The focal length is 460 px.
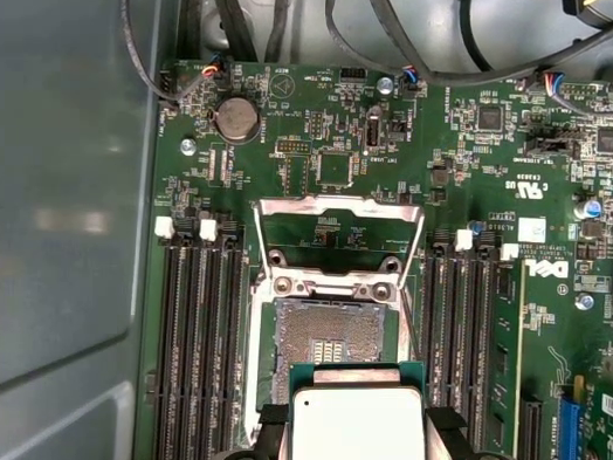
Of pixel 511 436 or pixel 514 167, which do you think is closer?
pixel 511 436

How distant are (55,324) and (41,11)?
101mm

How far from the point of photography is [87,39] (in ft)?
0.55

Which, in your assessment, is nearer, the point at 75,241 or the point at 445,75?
the point at 75,241

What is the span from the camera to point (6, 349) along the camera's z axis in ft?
0.45

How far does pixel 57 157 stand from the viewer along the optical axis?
156 millimetres

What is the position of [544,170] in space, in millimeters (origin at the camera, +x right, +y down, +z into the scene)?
(115, -29, 218)

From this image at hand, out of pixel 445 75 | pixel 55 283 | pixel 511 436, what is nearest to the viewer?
pixel 55 283

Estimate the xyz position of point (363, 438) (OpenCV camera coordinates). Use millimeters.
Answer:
(16, 60, 133)

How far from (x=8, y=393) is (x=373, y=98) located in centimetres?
18.6

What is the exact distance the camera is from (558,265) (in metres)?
0.22

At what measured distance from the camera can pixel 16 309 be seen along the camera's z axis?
140mm

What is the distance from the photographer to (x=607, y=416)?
0.18 metres

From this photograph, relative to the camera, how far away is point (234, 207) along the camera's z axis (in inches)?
8.93

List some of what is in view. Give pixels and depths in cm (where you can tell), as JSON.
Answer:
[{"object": "round coin battery", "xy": [238, 118], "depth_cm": 22.2}, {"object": "cpu cover", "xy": [335, 207]}]

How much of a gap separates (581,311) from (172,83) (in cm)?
22.7

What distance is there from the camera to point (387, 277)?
0.682 ft

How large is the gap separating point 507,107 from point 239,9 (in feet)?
0.47
